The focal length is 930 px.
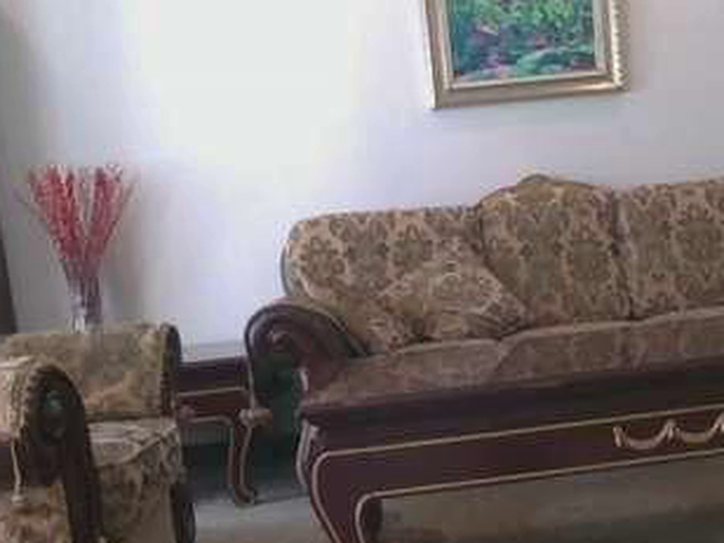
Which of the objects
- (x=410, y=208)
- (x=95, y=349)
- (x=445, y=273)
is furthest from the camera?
(x=410, y=208)

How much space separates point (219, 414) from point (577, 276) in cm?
145.6

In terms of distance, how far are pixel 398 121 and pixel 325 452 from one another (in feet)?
7.561

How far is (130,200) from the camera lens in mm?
3867

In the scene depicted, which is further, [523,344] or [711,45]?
[711,45]

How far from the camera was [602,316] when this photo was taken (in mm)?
3504

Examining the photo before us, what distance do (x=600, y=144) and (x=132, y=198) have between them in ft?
6.319

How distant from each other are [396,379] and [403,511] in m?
0.882

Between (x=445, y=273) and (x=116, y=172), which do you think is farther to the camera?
(x=116, y=172)

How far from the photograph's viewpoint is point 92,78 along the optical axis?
151.98 inches

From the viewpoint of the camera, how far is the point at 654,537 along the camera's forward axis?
2221 mm

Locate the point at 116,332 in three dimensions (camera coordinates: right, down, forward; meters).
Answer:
(-0.619, 0.161, 2.396)

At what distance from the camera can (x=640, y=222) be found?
3.568 meters

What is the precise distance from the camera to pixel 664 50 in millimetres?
3870

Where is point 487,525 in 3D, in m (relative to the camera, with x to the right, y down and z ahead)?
(0.353, 0.712, 2.519)

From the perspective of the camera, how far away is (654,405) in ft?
5.866

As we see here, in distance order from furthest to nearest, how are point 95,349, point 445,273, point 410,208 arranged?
point 410,208, point 445,273, point 95,349

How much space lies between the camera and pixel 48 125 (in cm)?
386.3

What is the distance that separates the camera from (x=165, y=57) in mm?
3862

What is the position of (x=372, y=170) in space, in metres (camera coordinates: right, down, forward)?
(0.050, -0.403, 3.873)

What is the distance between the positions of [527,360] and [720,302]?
1.766m

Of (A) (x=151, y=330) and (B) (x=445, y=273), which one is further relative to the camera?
(B) (x=445, y=273)

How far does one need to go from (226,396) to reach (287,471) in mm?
432
